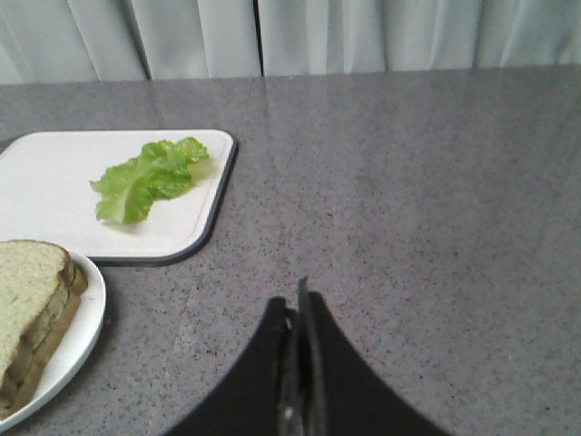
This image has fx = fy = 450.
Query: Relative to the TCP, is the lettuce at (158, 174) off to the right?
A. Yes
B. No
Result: B
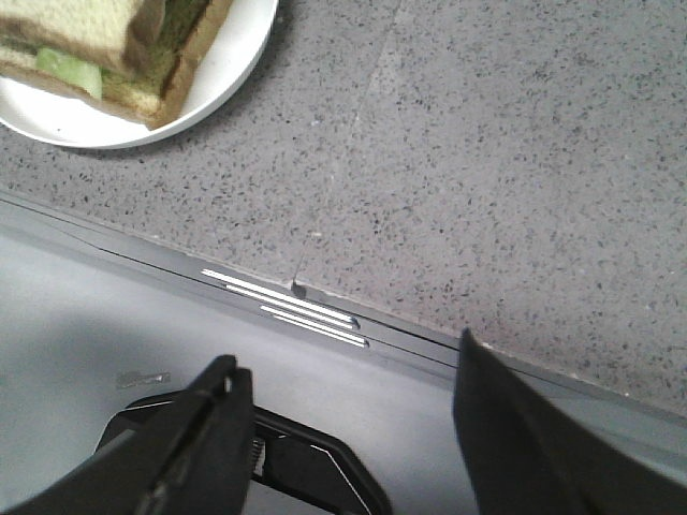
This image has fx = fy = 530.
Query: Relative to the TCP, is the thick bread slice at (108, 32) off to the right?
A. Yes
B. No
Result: B
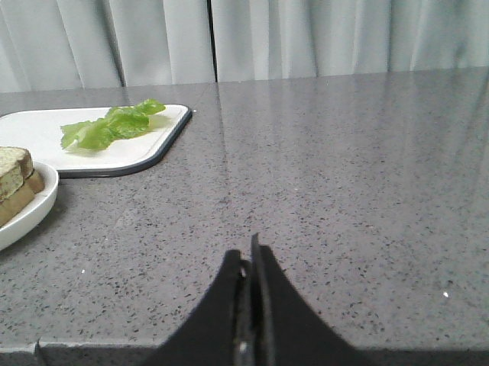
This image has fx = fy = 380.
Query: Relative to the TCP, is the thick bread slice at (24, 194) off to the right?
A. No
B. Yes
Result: A
